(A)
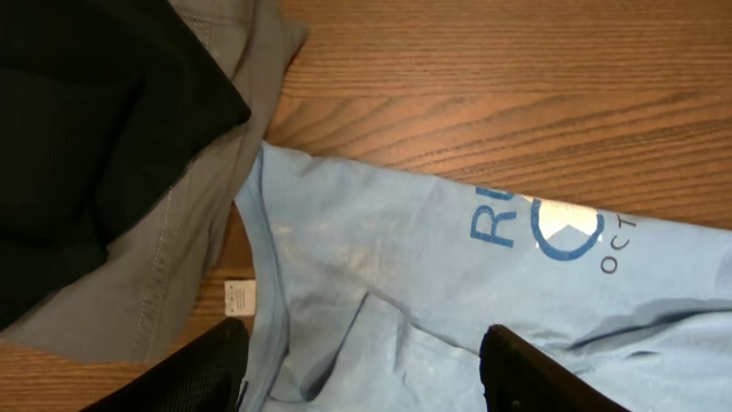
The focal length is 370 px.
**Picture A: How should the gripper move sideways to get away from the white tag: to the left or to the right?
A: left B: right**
B

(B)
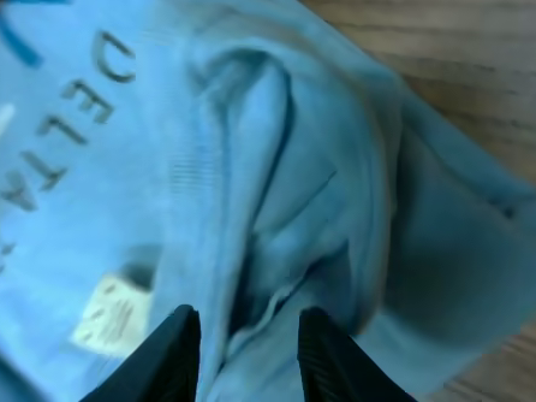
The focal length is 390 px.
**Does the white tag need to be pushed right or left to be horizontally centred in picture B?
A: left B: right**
B

